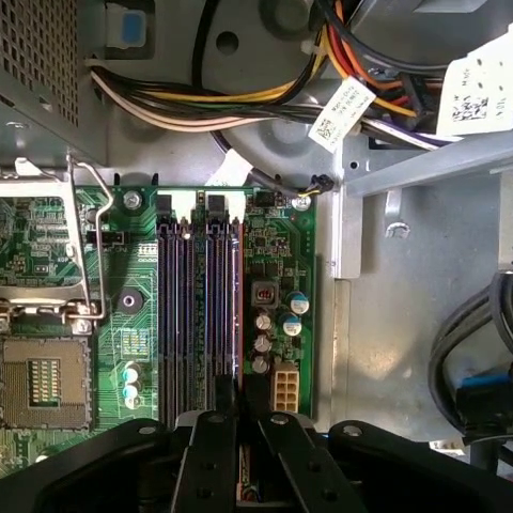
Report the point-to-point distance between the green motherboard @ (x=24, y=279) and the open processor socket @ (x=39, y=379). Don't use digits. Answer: Two inches
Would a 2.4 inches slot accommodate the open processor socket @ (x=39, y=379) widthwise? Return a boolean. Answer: True
